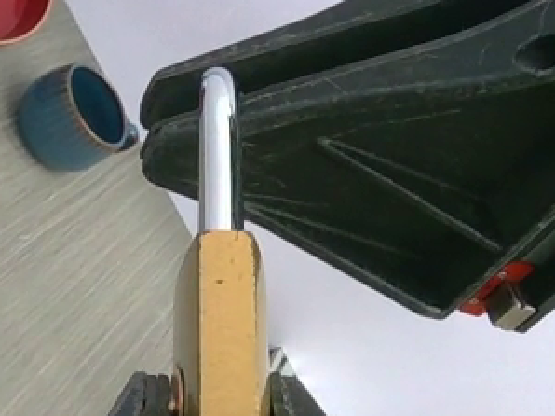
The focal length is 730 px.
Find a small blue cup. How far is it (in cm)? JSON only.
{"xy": [73, 118], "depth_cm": 59.2}
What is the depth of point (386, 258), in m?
0.176
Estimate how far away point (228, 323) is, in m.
0.127
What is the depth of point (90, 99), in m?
0.647
